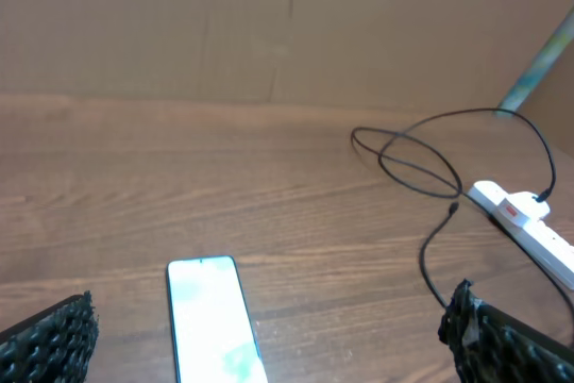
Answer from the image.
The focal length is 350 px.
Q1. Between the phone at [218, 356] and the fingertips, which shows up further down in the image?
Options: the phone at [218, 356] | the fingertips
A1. the phone at [218, 356]

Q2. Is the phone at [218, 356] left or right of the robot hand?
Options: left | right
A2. left

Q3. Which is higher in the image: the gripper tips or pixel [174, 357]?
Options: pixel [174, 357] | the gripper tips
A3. the gripper tips

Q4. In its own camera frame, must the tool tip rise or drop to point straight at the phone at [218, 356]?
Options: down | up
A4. down

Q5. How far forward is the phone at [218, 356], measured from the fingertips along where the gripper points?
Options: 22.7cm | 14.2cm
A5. 14.2cm

